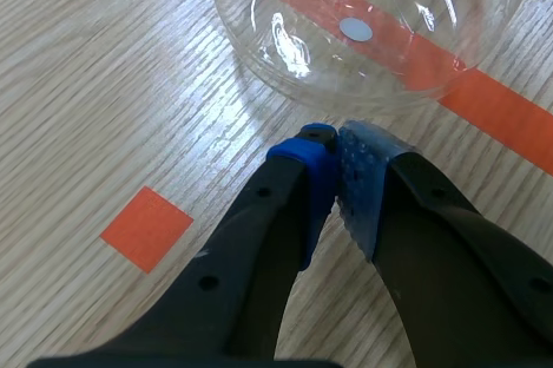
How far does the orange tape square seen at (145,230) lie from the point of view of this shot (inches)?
5.5 inches

